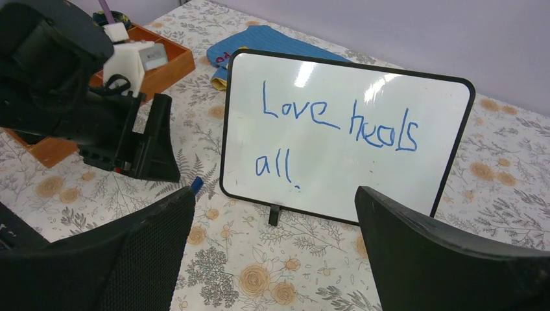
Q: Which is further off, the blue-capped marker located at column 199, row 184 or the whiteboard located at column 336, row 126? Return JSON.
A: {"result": "blue-capped marker"}
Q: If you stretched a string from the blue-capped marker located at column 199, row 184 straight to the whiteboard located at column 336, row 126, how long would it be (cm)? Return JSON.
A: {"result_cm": 23.3}
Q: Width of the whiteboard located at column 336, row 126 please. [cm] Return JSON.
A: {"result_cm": 20.7}
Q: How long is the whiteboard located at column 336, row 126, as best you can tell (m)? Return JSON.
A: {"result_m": 0.296}
